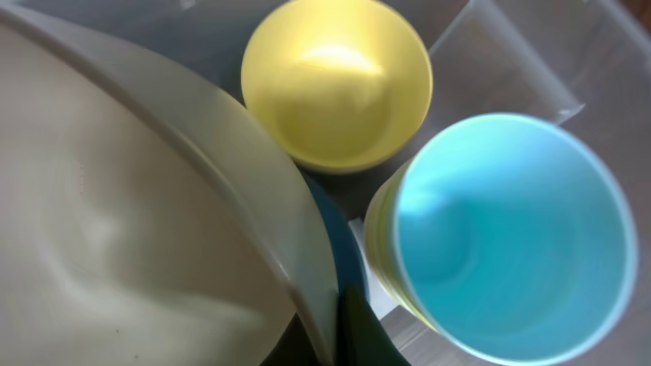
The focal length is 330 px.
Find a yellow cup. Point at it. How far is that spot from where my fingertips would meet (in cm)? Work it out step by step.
Where the fingertips would meet: at (324, 300), depth ~ 9.5 cm
Yellow cup: at (338, 81), depth ~ 23.9 cm
Forward = object depth - fingertip depth = 23.9 - 9.5 = 14.4 cm
Right of the fingertips ~ 0.8 cm
Down from the fingertips ~ -10.7 cm
Distance = sqrt(forward**2 + right**2 + down**2) = sqrt(14.4**2 + 0.8**2 + (-10.7)**2) = 18.0 cm
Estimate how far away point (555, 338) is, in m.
0.103
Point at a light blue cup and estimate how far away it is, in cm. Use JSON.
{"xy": [514, 230], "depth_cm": 14.6}
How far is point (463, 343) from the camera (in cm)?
9.6
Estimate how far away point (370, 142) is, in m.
0.228
